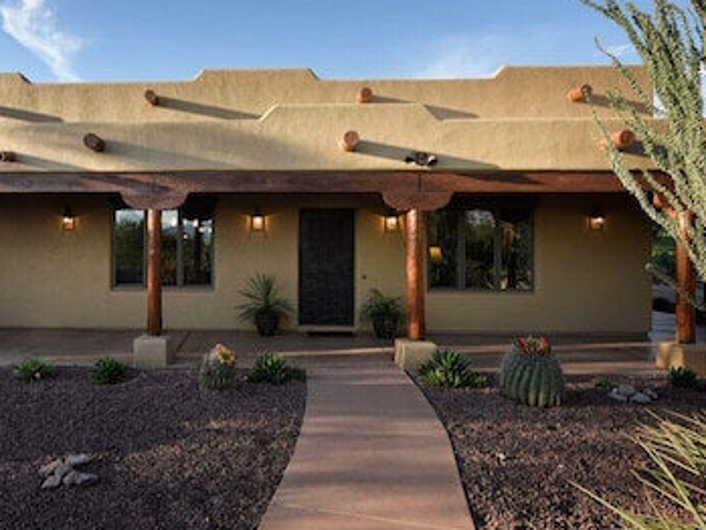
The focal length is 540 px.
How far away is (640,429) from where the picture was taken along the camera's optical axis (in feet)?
19.0

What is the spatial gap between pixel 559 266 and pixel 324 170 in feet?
18.8

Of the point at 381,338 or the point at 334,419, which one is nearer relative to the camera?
the point at 334,419

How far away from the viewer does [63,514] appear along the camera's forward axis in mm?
3346

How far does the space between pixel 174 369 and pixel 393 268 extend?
5090mm

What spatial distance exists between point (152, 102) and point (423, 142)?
5.47 meters

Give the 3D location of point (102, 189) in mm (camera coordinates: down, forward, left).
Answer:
(-1162, 7557, 3821)

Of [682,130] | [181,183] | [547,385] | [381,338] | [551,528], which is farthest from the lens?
[381,338]

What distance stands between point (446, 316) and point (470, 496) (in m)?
7.10

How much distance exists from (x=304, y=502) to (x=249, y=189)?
508 cm

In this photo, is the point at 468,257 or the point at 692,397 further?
the point at 468,257

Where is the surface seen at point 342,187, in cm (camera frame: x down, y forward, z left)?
(-117, 806, 21)

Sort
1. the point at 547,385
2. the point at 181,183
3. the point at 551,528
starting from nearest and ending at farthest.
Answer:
the point at 551,528
the point at 547,385
the point at 181,183

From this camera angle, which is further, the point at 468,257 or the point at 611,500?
the point at 468,257

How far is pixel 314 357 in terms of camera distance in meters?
8.52

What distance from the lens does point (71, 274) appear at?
33.1 feet

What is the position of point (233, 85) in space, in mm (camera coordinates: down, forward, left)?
(-3628, 10434, 2428)

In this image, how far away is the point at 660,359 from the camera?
8996 mm

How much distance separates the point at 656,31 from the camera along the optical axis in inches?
197

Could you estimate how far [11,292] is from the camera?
32.5ft

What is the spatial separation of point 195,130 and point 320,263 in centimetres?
409

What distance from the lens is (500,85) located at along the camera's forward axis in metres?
11.1

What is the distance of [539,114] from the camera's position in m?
11.2
